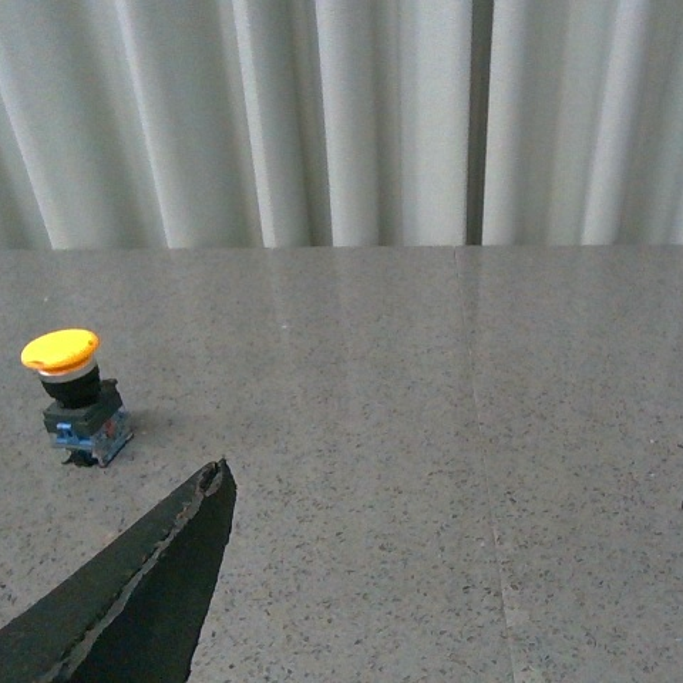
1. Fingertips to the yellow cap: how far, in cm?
28 cm
